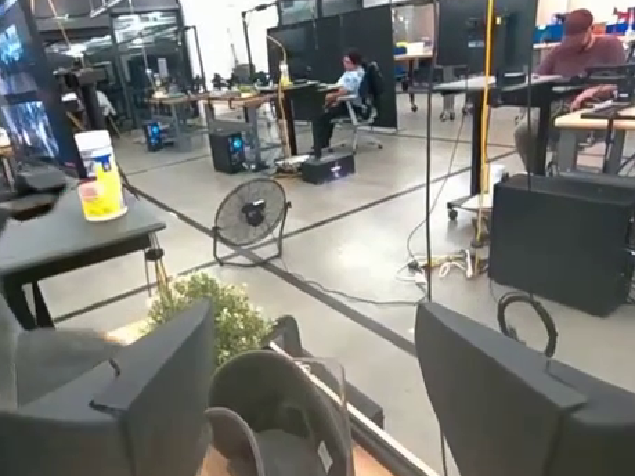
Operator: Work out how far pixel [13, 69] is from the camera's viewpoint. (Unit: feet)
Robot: 3.1
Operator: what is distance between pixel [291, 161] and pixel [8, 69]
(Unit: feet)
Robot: 13.3
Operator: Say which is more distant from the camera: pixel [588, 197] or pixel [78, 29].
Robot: pixel [78, 29]
